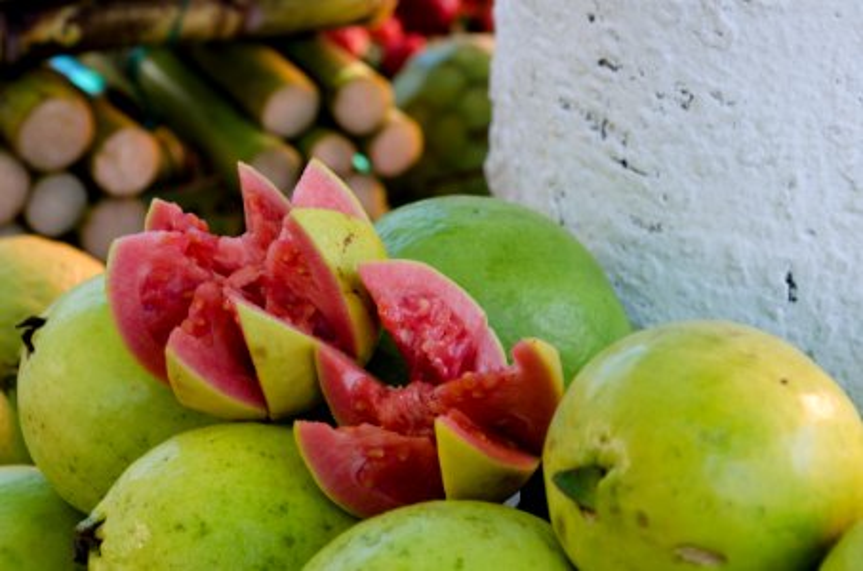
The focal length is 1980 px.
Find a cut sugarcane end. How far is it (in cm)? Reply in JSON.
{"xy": [56, 134], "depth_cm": 96.2}
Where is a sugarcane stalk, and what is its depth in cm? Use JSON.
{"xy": [210, 118], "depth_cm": 104.8}
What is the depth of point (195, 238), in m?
0.528
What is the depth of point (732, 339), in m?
0.448
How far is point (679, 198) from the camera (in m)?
0.571
